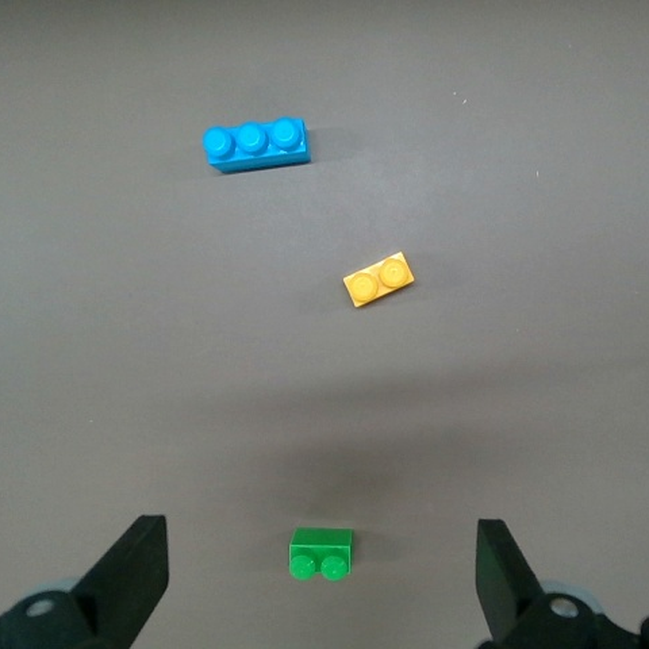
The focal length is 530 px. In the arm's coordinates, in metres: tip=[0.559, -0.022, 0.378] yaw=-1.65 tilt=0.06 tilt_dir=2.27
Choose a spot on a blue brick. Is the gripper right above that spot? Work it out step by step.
Blue brick: at (253, 145)
Where the gripper would land: (365, 341)
Error right in the picture ≈ -0.097 m
Error up in the picture ≈ 0.190 m
Picture right, in the arm's axes = (cos(yaw), sin(yaw)) = (cos(-1.65), sin(-1.65)) = (-0.079, -0.997)
Picture up, in the arm's axes = (-sin(yaw), cos(yaw)) = (0.997, -0.079)
Move = error right * picture right + error up * picture up = -0.097 * (-0.079, -0.997) + 0.190 * (0.997, -0.079) = (0.197, 0.082) m
Target = tip + move = (0.559, -0.022) + (0.197, 0.082) = (0.756, 0.060) m
Length of the move = sqrt(0.197^2 + 0.082^2) = 0.213 m
Lined up (within 0.02 m)? 0.213 >= 0.02, so no
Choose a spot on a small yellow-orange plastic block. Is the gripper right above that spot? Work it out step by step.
Small yellow-orange plastic block: at (368, 284)
Where the gripper would land: (365, 341)
Error right in the picture ≈ 0.005 m
Error up in the picture ≈ 0.060 m
Picture right, in the arm's axes = (cos(yaw), sin(yaw)) = (cos(-1.65), sin(-1.65)) = (-0.079, -0.997)
Picture up, in the arm's axes = (-sin(yaw), cos(yaw)) = (0.997, -0.079)
Move = error right * picture right + error up * picture up = 0.005 * (-0.079, -0.997) + 0.060 * (0.997, -0.079) = (0.059, -0.010) m
Target = tip + move = (0.559, -0.022) + (0.059, -0.010) = (0.618, -0.032) m
Length of the move = sqrt(0.059^2 + (-0.010)^2) = 0.060 m
Lined up (within 0.02 m)? 0.060 >= 0.02, so no
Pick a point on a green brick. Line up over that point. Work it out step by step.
Green brick: at (319, 548)
Where the gripper would land: (365, 341)
Error right in the picture ≈ -0.049 m
Error up in the picture ≈ -0.206 m
Picture right, in the arm's axes = (cos(yaw), sin(yaw)) = (cos(-1.65), sin(-1.65)) = (-0.079, -0.997)
Picture up, in the arm's axes = (-sin(yaw), cos(yaw)) = (0.997, -0.079)
Move = error right * picture right + error up * picture up = -0.049 * (-0.079, -0.997) + (-0.206) * (0.997, -0.079) = (-0.202, 0.065) m
Target = tip + move = (0.559, -0.022) + (-0.202, 0.065) = (0.357, 0.043) m
Length of the move = sqrt((-0.202)^2 + 0.065^2) = 0.212 m
Lined up before the move (within 0.02 m)? 0.212 >= 0.02, so no
